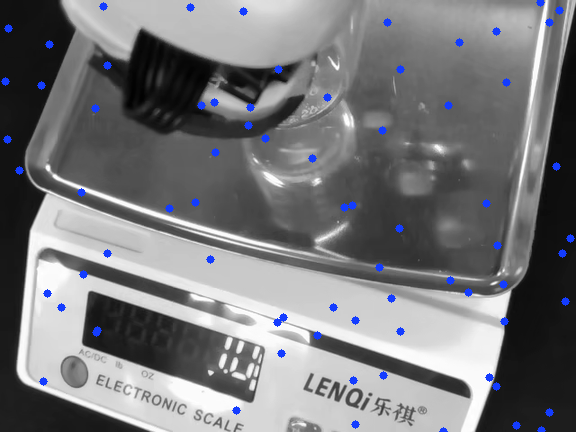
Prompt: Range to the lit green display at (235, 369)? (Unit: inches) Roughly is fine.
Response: 9

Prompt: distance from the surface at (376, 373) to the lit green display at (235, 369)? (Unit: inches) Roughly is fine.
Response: 2

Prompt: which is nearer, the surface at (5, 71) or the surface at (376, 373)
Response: surface at (376, 373)

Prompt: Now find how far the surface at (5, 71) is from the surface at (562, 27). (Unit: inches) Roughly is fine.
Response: 11

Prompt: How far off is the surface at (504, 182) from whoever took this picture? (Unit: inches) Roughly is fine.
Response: 8

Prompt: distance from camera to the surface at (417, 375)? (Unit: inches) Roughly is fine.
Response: 8

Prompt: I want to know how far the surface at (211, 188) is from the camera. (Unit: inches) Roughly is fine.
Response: 8

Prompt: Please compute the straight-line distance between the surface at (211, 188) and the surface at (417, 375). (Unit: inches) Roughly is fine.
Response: 4

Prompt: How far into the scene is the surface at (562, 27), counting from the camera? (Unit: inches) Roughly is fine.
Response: 8

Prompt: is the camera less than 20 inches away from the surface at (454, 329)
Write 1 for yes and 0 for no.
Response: 1

